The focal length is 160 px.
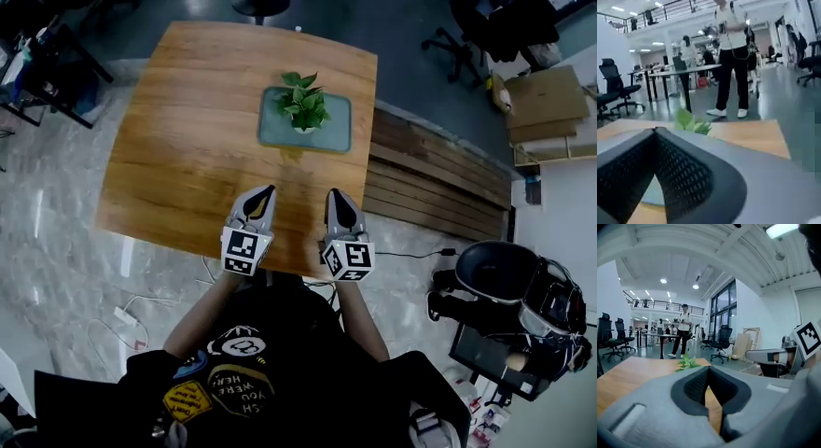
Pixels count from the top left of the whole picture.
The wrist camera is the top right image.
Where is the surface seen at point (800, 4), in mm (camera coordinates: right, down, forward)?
(3253, -3113, 4410)

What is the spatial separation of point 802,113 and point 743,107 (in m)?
0.739

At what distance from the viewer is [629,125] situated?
0.994 metres

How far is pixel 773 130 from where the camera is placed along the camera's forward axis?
76.2 cm

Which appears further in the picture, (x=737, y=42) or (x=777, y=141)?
(x=737, y=42)

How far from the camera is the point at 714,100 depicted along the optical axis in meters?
3.176

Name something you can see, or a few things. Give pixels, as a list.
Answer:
- leaves [691, 121]

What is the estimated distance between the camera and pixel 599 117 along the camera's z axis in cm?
209.7

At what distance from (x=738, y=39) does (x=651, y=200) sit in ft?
6.112

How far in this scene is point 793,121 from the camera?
6.307 ft

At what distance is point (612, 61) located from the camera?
2.710 meters

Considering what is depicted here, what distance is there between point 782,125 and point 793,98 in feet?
2.961

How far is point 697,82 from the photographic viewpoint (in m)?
4.475

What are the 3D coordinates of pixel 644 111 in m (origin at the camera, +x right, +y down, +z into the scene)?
(-1.164, 0.036, 2.886)

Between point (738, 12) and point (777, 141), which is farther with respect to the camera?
point (738, 12)

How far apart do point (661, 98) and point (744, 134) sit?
126.92 inches

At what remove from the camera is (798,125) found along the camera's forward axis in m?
1.805

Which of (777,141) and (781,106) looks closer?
(777,141)
